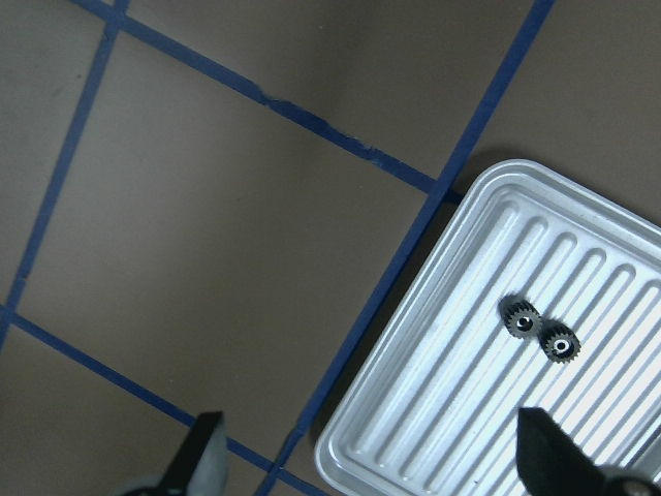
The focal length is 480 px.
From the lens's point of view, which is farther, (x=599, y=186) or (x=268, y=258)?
(x=268, y=258)

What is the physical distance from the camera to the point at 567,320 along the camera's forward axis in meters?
0.304

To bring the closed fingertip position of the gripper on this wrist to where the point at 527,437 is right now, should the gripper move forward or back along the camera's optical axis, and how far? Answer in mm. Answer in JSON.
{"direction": "back", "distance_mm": 21}

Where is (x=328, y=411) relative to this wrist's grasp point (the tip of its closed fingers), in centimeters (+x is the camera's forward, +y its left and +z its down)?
(18.3, 1.6, 6.0)

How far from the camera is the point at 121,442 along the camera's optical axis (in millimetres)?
377

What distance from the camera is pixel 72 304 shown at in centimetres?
35.9

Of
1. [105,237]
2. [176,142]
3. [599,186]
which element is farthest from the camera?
[105,237]

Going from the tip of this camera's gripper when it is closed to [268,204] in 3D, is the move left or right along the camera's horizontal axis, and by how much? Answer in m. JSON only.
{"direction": "left", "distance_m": 0.057}

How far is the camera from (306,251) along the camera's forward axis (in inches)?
12.70

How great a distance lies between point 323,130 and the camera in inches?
12.02

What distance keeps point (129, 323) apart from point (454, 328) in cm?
23.5

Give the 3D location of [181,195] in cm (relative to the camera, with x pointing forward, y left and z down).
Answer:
(32.8, 10.7, -3.4)

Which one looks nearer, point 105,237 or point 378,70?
point 378,70

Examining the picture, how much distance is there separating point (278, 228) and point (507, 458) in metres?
0.223

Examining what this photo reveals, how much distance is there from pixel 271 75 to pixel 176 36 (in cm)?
6.8

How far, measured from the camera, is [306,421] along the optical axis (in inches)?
13.66

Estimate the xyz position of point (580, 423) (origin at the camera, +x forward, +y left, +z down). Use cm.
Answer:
(31.6, -16.2, 11.9)

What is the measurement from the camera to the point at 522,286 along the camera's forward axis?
0.998 feet

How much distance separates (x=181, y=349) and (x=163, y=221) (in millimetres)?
96

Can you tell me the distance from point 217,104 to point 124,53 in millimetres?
72

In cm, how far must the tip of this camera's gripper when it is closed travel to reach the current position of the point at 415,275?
16.7

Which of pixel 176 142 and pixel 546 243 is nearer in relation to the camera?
pixel 546 243

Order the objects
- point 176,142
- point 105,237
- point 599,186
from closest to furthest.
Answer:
point 599,186, point 176,142, point 105,237

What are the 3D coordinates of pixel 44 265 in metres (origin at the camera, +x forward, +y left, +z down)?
(0.356, 0.218, 0.015)

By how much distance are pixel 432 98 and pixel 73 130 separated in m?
0.245

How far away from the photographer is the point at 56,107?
0.330 m

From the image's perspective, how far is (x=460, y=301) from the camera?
0.312 metres
